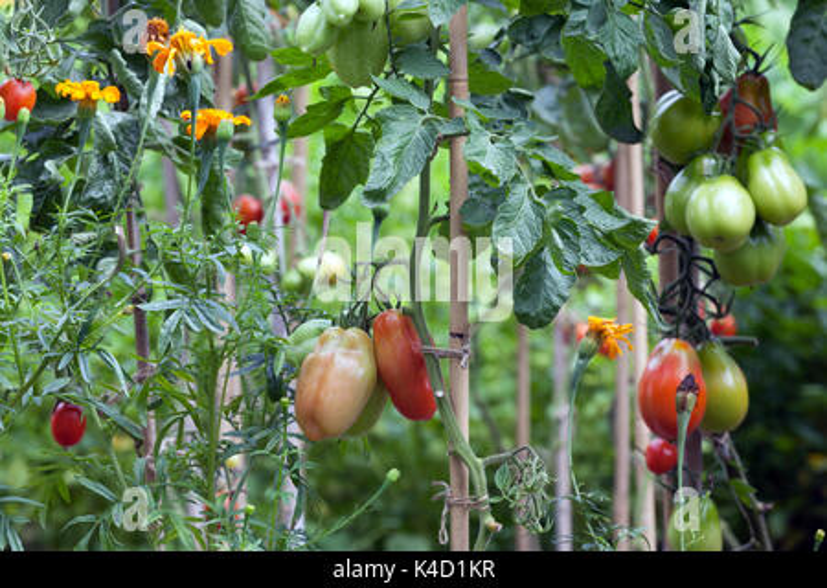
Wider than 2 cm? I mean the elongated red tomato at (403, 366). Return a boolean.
True
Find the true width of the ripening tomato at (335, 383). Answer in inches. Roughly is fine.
2 in
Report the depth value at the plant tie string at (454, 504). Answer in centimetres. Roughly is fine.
That's 104 cm.
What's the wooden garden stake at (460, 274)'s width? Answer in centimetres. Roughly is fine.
1 cm
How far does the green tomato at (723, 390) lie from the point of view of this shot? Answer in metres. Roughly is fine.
1.31 m.
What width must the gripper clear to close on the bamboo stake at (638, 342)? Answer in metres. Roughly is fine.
My estimate is 0.01 m.
